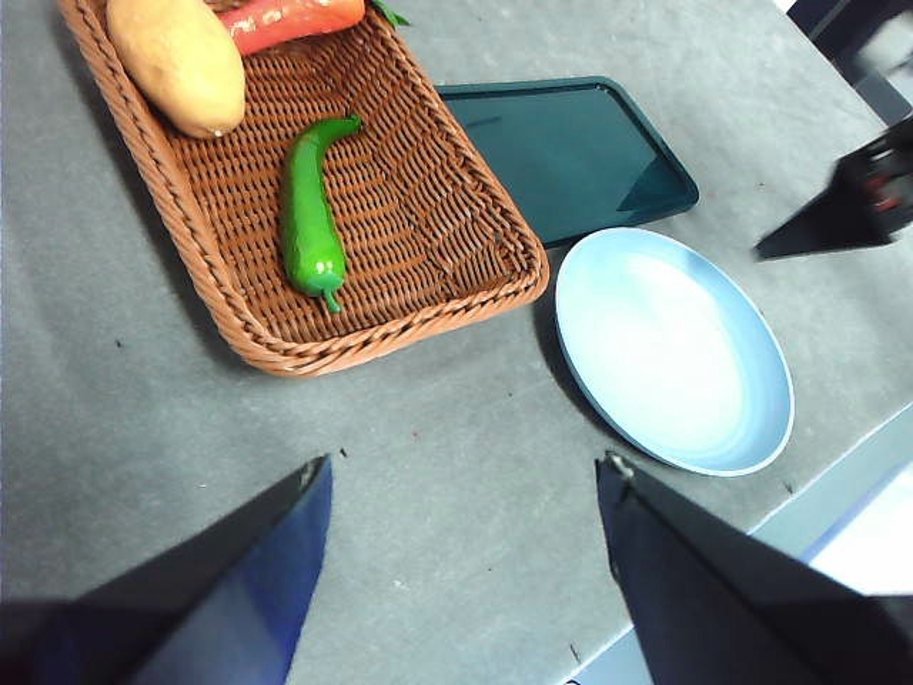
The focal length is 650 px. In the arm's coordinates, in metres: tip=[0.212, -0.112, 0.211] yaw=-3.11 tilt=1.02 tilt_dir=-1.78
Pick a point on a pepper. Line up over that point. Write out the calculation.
Pepper: pixel (311, 214)
Spot straight below the gripper: (303, 655)
Error right in the image ~ -0.035 m
Error up in the image ~ 0.213 m
Image right, in the arm's axes = (cos(yaw), sin(yaw)) = (cos(-3.11), sin(-3.11)) = (-1.000, -0.032)
Image up, in the arm's axes = (-sin(yaw), cos(yaw)) = (0.032, -1.000)
Move = error right * image right + error up * image up = -0.035 * (-1.000, -0.032) + 0.213 * (0.032, -1.000) = (0.042, -0.212) m
New position = tip + move = (0.212, -0.112) + (0.042, -0.212) = (0.254, -0.324) m
Distance to move = sqrt(0.042**2 + (-0.212)**2) = 0.216 m
Lined up to begin with (within 0.02 m)? 0.216 >= 0.02, so no
